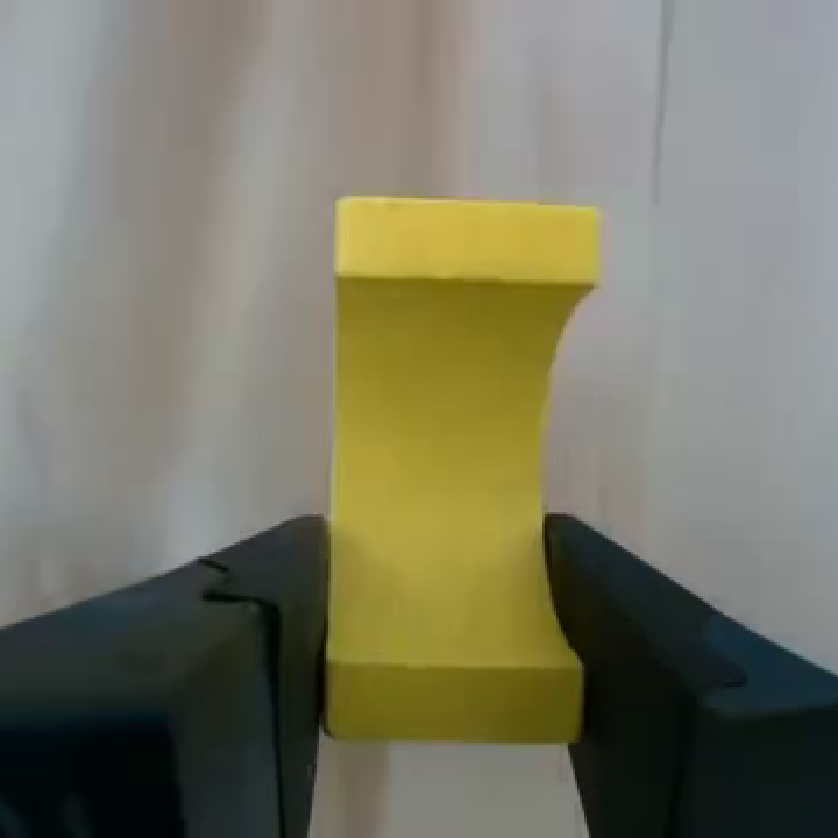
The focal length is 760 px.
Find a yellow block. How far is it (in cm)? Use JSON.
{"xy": [462, 271], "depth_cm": 8.5}
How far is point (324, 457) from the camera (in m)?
0.143
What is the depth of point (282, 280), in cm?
15.0
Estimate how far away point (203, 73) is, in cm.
16.0
